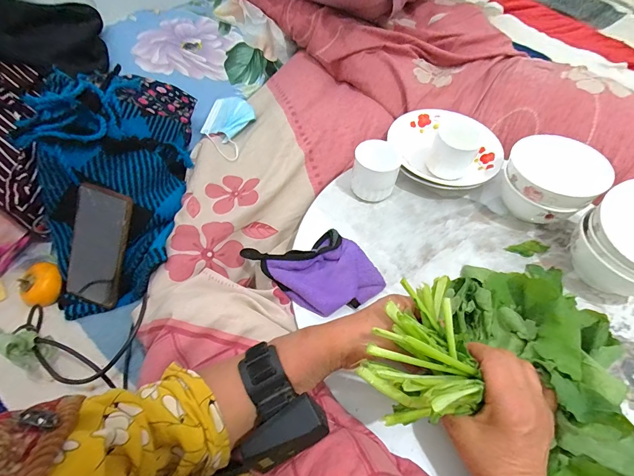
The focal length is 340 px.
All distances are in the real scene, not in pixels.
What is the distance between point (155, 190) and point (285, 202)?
185 mm

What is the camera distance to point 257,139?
567mm

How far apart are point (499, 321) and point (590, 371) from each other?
8.9 cm

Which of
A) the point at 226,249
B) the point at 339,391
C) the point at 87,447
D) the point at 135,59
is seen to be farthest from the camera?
the point at 135,59

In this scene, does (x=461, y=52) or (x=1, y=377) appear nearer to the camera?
(x=1, y=377)

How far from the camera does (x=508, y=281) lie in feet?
1.39

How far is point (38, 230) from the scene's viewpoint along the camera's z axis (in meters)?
0.48

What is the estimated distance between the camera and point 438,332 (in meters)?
0.32

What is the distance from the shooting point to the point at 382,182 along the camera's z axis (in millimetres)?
490

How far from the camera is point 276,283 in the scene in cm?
41.9

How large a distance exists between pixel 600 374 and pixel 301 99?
21.44 inches

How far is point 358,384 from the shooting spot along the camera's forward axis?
41.7cm

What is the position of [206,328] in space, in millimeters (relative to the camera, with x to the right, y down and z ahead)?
(-116, 95, 360)

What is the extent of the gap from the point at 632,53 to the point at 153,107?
4.202ft

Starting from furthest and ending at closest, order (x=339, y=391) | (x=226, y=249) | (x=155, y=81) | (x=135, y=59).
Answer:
(x=135, y=59)
(x=155, y=81)
(x=226, y=249)
(x=339, y=391)

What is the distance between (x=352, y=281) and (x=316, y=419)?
0.577 ft

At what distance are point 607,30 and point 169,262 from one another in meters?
1.42

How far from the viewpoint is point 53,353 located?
0.43 meters

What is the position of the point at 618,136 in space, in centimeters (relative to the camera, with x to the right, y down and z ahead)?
(45.3, -15.2, 51.5)

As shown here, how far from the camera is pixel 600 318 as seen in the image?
38.6cm

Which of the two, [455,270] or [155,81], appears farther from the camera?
[155,81]

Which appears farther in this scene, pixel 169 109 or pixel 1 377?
pixel 169 109

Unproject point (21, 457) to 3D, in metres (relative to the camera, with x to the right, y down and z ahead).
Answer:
(-0.158, 0.118, 0.184)
